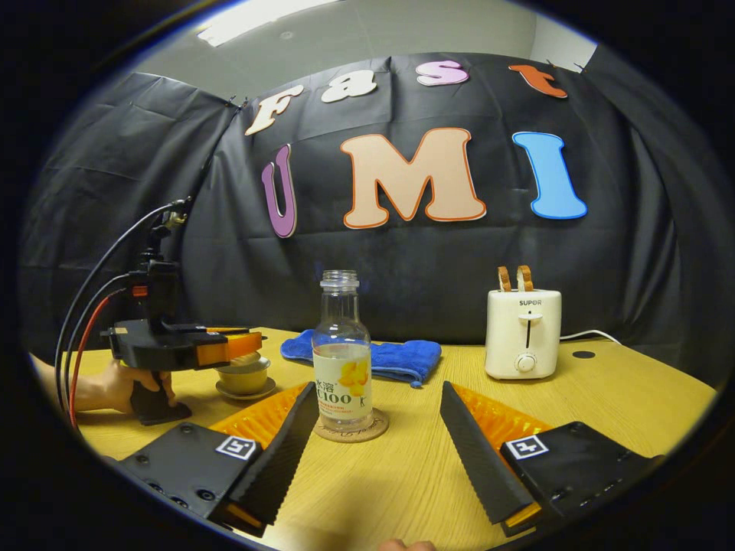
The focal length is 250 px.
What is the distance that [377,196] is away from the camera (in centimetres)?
62.7

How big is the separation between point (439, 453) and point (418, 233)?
0.53 meters

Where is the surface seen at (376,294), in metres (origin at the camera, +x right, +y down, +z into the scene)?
(0.023, 0.057, 0.654)

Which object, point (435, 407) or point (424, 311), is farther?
point (424, 311)

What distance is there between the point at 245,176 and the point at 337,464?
1.03 metres

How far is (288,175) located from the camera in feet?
2.37

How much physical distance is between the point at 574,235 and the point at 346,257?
0.61 meters

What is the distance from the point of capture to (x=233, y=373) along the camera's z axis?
279mm

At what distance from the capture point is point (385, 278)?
0.64 meters

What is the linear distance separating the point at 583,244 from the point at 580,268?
68mm

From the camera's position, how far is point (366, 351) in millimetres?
240

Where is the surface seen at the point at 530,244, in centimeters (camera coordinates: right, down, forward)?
(38.6, -8.7, 48.7)

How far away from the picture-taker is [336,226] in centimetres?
68.5

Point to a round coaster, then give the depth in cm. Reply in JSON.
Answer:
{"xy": [352, 429], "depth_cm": 23.0}

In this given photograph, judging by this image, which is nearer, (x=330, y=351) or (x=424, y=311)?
(x=330, y=351)

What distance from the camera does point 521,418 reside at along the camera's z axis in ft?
0.27

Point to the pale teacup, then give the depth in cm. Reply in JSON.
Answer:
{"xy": [243, 377], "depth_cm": 28.5}

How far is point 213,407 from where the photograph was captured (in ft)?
0.84

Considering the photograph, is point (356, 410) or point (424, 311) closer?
point (356, 410)
